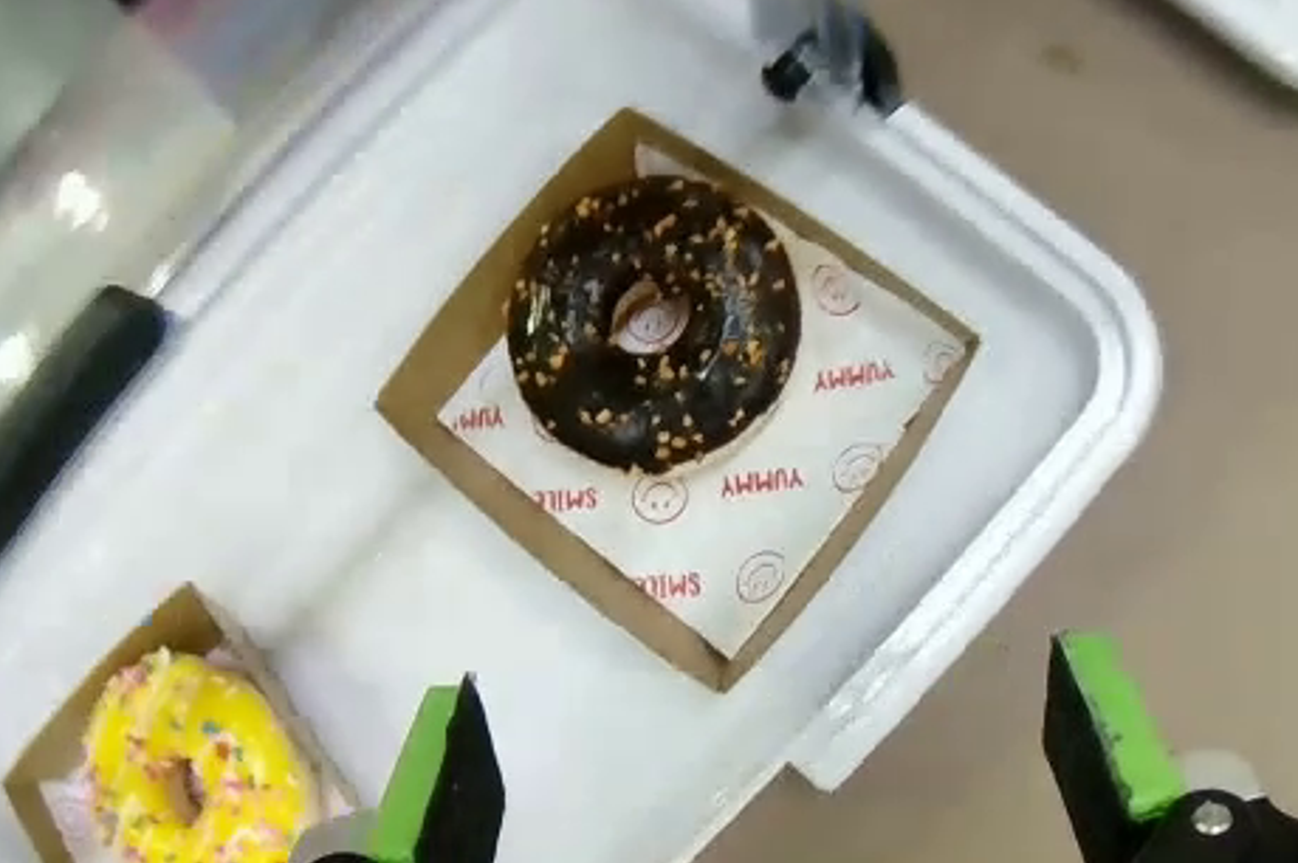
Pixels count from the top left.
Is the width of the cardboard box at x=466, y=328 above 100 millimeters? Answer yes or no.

Yes.

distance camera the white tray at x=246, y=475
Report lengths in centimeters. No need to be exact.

34 centimeters.

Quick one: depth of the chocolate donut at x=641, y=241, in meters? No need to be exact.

0.31 meters.

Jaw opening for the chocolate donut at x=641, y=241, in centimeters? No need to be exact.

9 centimeters.

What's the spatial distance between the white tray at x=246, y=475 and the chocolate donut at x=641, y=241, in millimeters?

173 millimeters.

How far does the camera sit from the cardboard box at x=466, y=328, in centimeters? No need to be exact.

33 centimeters.

